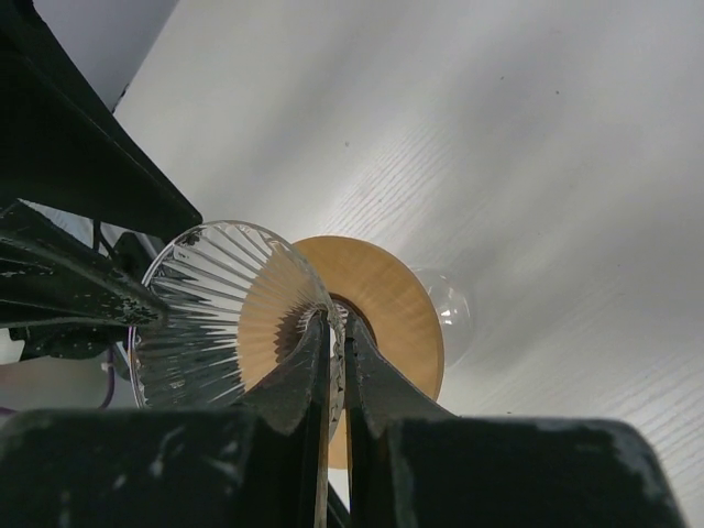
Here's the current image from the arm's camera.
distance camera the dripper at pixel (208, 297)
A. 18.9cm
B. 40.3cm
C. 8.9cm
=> A
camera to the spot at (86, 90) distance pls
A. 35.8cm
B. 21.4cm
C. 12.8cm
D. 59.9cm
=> C
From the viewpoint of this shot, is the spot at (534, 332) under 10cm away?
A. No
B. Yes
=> A
